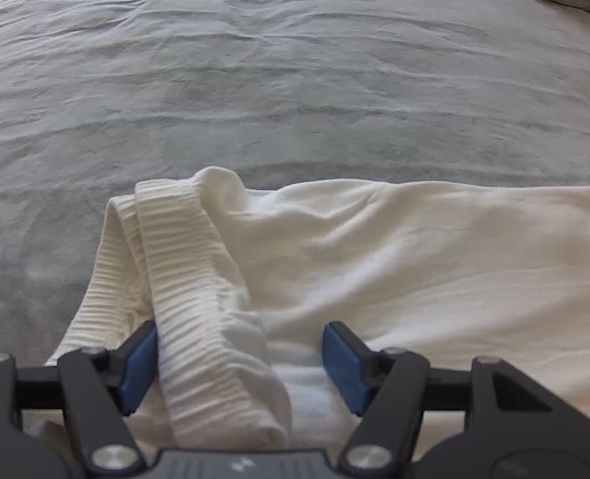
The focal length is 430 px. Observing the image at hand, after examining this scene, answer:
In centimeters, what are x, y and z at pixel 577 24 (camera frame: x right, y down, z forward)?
(46.8, -33.4, 52.5)

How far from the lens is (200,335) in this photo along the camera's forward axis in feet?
0.432

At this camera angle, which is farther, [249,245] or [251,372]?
[249,245]

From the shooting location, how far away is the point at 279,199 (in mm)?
201

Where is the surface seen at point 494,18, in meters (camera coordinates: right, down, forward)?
(0.260, -0.271, 0.454)

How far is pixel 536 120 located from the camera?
30.8cm

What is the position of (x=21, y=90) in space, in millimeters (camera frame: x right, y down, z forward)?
(-209, -116, 274)

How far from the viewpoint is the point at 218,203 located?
0.176 metres

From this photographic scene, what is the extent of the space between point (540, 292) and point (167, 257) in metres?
0.167

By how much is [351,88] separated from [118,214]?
0.669 ft

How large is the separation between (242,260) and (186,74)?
0.609 ft

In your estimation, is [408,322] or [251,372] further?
[408,322]

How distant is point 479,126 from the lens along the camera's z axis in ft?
0.942

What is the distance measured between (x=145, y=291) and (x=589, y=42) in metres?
0.660

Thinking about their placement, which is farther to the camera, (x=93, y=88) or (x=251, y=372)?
(x=93, y=88)

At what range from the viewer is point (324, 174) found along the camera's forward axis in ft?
0.770

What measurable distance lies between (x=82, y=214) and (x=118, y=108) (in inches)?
3.77

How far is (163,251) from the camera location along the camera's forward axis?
0.488ft

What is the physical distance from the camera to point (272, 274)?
0.578 feet

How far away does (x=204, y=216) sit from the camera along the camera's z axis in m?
0.158

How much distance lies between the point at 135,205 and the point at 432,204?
137mm

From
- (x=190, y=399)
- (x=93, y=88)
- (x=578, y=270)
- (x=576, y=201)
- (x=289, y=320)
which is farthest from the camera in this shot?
(x=93, y=88)

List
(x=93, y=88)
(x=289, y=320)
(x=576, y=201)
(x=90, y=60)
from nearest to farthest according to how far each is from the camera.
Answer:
(x=289, y=320) → (x=576, y=201) → (x=93, y=88) → (x=90, y=60)
